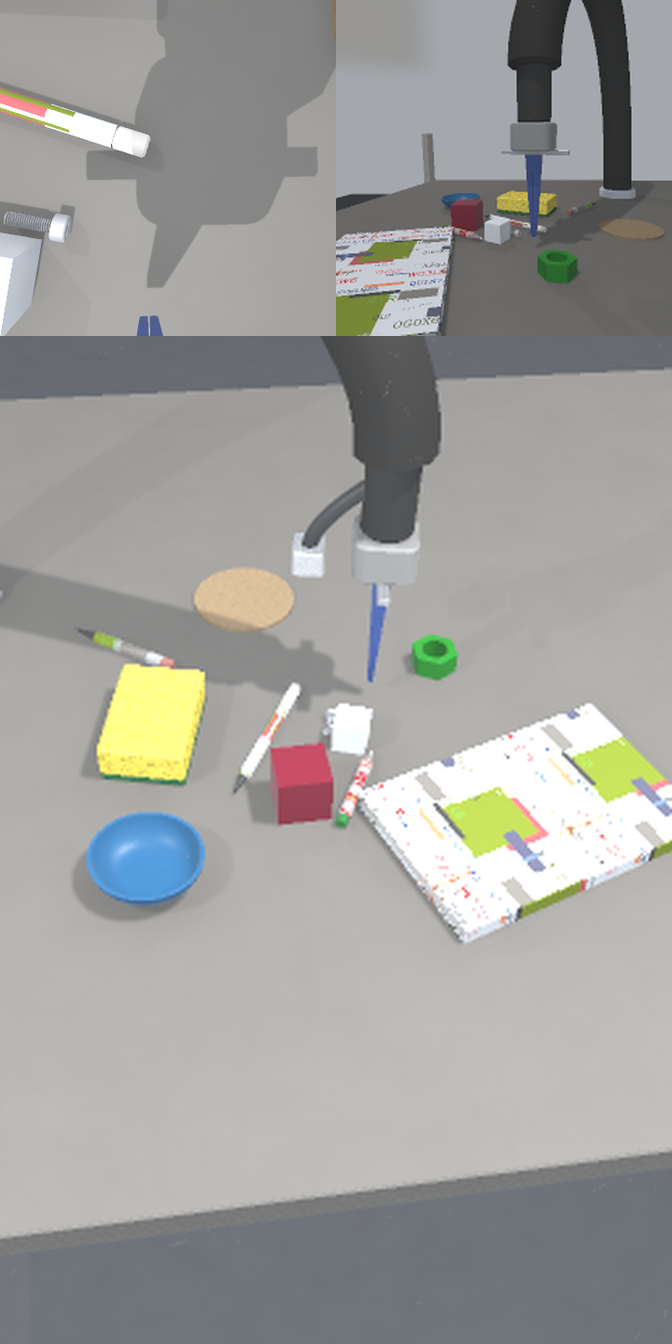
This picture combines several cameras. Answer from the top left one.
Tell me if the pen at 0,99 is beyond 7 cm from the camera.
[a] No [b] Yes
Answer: b
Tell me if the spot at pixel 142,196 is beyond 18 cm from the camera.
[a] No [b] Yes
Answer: a
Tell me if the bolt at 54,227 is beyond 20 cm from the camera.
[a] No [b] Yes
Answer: a
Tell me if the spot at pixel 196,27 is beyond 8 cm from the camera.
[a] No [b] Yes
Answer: b
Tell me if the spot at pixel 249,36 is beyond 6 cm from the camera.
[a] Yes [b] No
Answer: a
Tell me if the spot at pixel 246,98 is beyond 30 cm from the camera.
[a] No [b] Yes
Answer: a
